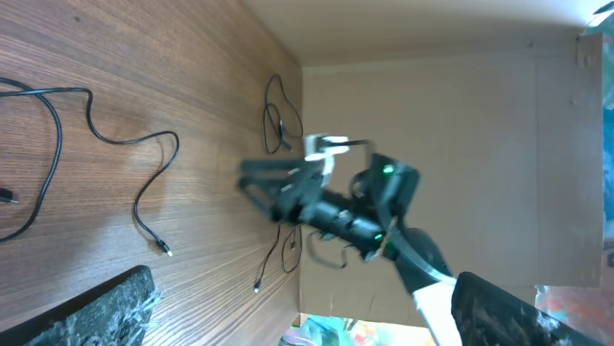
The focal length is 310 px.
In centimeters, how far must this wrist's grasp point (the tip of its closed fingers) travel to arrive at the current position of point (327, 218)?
30.5

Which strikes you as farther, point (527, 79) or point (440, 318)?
point (527, 79)

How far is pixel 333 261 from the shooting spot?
986mm

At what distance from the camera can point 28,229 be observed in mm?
268

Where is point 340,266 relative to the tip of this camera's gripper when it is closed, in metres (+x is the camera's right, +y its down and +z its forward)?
(0.103, 0.258, 0.884)

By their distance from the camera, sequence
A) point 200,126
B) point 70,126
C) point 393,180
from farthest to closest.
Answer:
point 200,126 > point 393,180 > point 70,126

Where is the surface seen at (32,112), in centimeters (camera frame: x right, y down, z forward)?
(-24.1, -5.3, 26.9)

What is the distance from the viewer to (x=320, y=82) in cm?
98.0

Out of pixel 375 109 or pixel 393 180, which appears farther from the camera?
pixel 375 109

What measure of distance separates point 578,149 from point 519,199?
18.7 centimetres

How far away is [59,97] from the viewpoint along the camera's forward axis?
0.291m

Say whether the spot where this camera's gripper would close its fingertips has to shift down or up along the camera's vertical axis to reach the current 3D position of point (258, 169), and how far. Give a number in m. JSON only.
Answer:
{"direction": "up", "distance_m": 0.039}

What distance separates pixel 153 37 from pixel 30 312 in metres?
0.328

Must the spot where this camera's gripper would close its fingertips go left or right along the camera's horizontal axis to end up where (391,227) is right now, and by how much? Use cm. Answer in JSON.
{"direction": "right", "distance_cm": 10.9}

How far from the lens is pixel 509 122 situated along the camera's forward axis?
0.836m

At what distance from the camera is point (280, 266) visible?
83.7cm

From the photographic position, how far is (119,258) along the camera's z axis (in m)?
0.355

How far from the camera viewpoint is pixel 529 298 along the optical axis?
2.730 feet

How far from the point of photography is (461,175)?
0.874 metres

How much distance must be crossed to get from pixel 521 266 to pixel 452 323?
0.623 m

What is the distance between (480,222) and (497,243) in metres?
0.072

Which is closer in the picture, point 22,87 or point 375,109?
point 22,87

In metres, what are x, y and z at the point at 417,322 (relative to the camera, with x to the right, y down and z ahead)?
(0.325, 0.438, 0.913)

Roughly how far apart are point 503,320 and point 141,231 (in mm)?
405

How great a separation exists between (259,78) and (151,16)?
1.032 feet

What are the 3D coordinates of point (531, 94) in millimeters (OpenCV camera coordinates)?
(595, -211, 819)

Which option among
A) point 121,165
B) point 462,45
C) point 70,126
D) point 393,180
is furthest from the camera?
point 462,45
